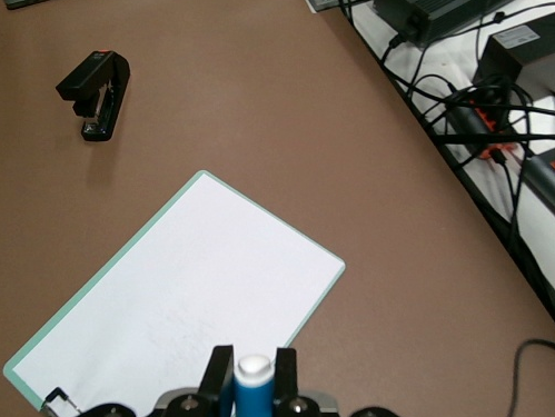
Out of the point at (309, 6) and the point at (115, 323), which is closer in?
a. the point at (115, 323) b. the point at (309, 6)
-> a
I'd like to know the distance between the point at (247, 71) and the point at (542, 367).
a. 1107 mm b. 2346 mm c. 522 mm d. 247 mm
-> c
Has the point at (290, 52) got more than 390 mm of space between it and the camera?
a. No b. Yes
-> b
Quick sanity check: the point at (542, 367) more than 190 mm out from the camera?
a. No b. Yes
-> b
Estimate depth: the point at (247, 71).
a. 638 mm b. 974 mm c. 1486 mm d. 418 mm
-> a
